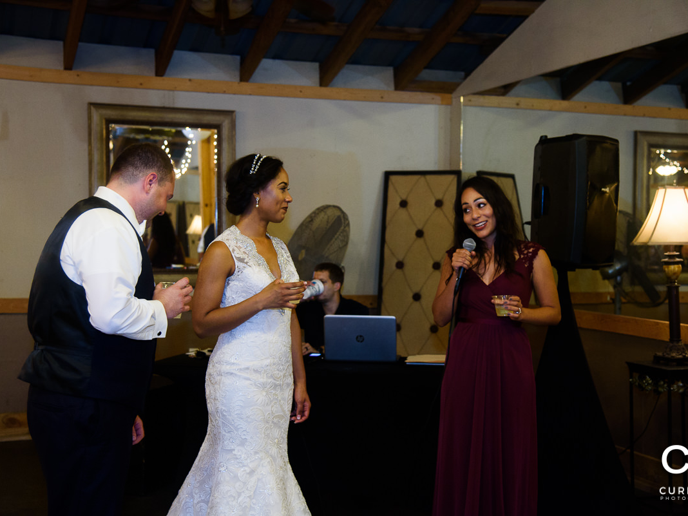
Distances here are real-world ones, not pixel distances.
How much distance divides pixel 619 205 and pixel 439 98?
2.28 meters

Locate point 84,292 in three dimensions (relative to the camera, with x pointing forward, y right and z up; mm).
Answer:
(1768, -713, -95)

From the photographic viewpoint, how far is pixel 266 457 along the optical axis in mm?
2290

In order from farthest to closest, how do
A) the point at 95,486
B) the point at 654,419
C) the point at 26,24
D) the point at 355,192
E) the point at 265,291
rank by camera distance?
the point at 355,192, the point at 26,24, the point at 654,419, the point at 265,291, the point at 95,486

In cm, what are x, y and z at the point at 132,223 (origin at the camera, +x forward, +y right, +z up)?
(192, -63, 10)

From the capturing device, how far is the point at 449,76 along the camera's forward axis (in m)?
5.85

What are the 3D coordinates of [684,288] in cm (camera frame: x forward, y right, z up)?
(375, 199, -18)

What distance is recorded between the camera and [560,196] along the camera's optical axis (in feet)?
9.91

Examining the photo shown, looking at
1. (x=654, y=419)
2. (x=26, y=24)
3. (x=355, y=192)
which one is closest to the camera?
(x=654, y=419)

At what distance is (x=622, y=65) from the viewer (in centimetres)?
391

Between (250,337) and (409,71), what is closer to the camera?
(250,337)

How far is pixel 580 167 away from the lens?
9.70 ft

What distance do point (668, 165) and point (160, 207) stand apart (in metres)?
3.02

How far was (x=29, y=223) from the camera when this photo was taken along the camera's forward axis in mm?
4942

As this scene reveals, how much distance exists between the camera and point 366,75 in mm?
5671

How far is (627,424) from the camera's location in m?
4.03

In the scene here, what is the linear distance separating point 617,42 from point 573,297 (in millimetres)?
1679

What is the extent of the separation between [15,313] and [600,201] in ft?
13.9

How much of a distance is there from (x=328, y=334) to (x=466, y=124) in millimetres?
2829

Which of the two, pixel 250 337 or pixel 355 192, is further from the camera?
pixel 355 192

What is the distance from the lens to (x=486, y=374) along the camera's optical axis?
2605mm

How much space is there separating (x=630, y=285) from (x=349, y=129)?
268cm

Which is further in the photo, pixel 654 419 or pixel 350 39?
pixel 350 39
